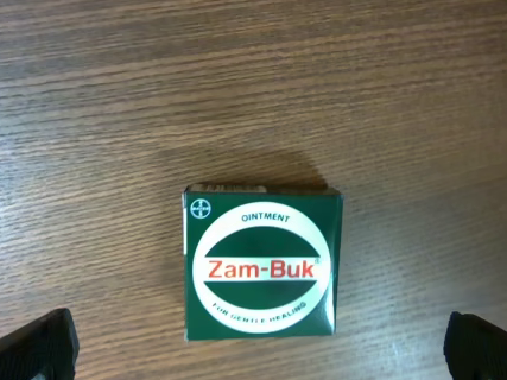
* **estimated width of the box (inches):** 2.5
* **the box depth from viewpoint (inches):** 6.1
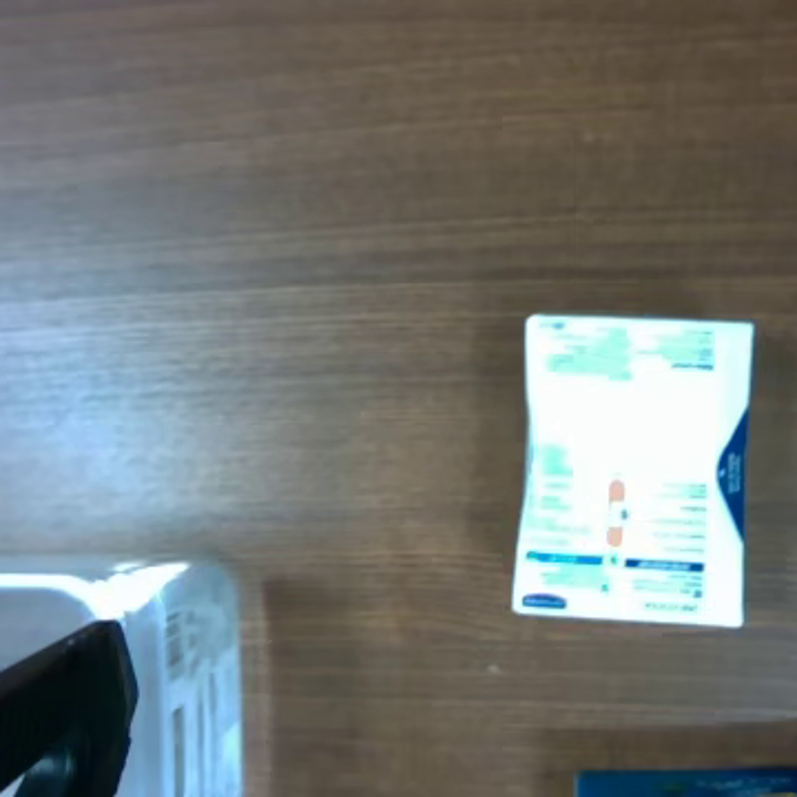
* **the box at column 638, row 379 depth from viewpoint (inches):** 10.0
